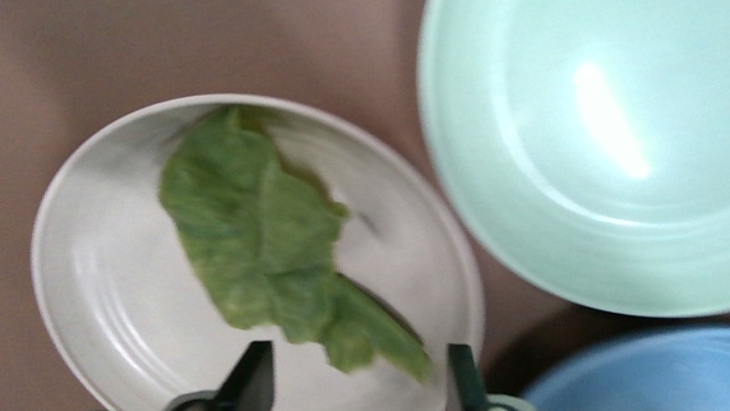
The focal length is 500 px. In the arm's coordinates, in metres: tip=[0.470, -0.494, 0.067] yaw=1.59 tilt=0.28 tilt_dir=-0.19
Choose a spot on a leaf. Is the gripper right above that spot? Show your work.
Leaf: at (257, 227)
Where the gripper would land: (375, 283)
Error right in the picture ≈ -0.049 m
Error up in the picture ≈ 0.030 m
Picture right, in the arm's axes = (cos(yaw), sin(yaw)) = (cos(1.59), sin(1.59)) = (-0.019, 1.000)
Picture up, in the arm's axes = (-sin(yaw), cos(yaw)) = (-1.000, -0.019)
Move = error right * picture right + error up * picture up = -0.049 * (-0.019, 1.000) + 0.030 * (-1.000, -0.019) = (-0.029, -0.050) m
New position = tip + move = (0.470, -0.494) + (-0.029, -0.050) = (0.441, -0.544) m
Length of the move = sqrt((-0.029)^2 + (-0.050)^2) = 0.058 m
Lined up (within 0.02 m)? 0.058 >= 0.02, so no
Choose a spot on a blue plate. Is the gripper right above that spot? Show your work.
Blue plate: at (702, 395)
Where the gripper would land: (375, 283)
Error right in the picture ≈ 0.159 m
Error up in the picture ≈ -0.064 m
Picture right, in the arm's axes = (cos(yaw), sin(yaw)) = (cos(1.59), sin(1.59)) = (-0.019, 1.000)
Picture up, in the arm's axes = (-sin(yaw), cos(yaw)) = (-1.000, -0.019)
Move = error right * picture right + error up * picture up = 0.159 * (-0.019, 1.000) + (-0.064) * (-1.000, -0.019) = (0.061, 0.160) m
New position = tip + move = (0.470, -0.494) + (0.061, 0.160) = (0.531, -0.334) m
Length of the move = sqrt(0.061^2 + 0.160^2) = 0.171 m
Lined up (within 0.02 m)? 0.171 >= 0.02, so no
